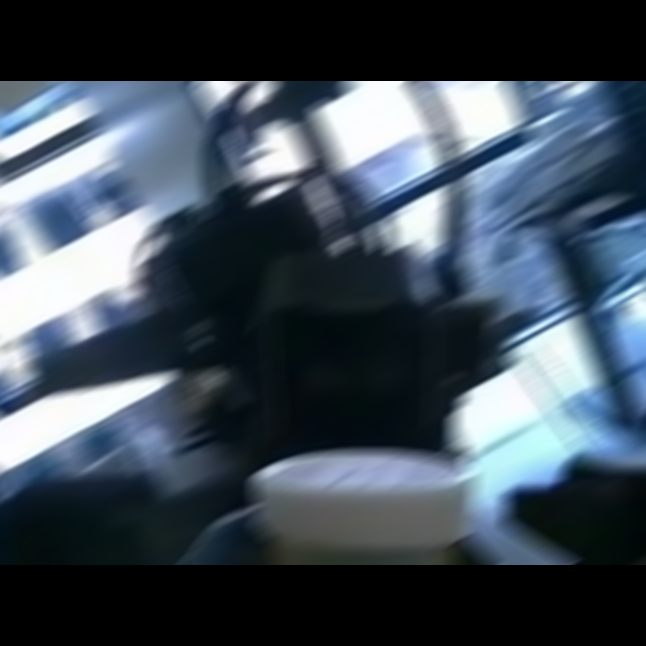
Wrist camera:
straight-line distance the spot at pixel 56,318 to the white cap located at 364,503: 3.3 m
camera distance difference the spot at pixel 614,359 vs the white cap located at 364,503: 2.5 m
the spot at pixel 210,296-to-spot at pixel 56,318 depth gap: 2.9 m
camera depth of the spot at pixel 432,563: 0.1 m
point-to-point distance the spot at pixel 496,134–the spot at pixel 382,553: 3.4 m
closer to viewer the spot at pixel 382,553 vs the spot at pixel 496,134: the spot at pixel 382,553
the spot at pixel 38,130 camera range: 3.0 m
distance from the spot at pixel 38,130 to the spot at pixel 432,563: 3.2 m
